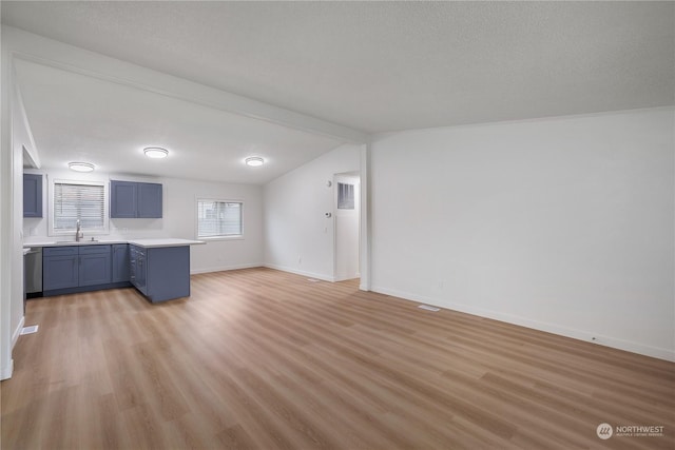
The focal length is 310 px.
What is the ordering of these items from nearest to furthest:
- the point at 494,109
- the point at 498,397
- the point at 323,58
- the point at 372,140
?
the point at 498,397 < the point at 323,58 < the point at 494,109 < the point at 372,140

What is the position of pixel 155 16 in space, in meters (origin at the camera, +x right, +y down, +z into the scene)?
(-1.26, -1.45, 2.12)

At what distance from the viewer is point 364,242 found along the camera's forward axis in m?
5.37

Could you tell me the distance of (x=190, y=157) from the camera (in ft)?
18.5

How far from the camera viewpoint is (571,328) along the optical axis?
3328 mm

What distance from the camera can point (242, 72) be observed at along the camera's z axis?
2.96 metres

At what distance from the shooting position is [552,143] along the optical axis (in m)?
3.41

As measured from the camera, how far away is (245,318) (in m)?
3.90

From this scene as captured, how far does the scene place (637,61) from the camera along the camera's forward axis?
226cm

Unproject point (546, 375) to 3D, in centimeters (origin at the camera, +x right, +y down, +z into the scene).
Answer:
(171, 123, 250)

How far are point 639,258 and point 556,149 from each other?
1334 millimetres

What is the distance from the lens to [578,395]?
7.30ft

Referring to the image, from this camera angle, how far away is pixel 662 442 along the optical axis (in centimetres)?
180

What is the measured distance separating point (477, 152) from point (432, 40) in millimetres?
2138

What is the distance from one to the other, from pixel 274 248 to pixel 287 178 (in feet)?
5.98

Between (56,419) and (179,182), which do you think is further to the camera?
(179,182)

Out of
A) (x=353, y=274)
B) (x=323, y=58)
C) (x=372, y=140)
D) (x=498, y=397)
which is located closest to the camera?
(x=498, y=397)

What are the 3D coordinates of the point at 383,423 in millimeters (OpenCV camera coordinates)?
(287, 1242, 1922)

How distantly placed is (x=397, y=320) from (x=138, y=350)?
2.79 m

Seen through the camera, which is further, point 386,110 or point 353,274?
point 353,274

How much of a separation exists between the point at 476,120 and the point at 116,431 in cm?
448

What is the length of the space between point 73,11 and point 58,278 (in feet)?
15.1

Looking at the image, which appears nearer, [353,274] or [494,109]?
[494,109]
